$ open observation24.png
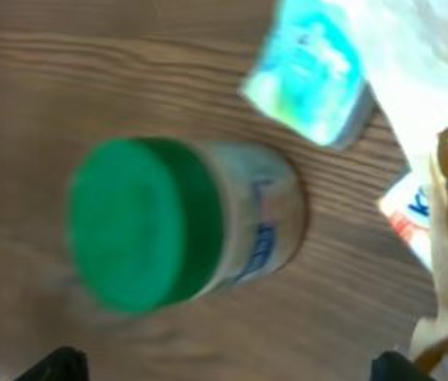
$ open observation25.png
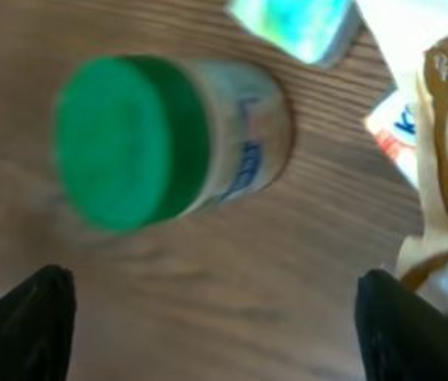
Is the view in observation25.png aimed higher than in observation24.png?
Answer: no
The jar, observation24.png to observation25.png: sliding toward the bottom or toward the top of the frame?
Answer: toward the top
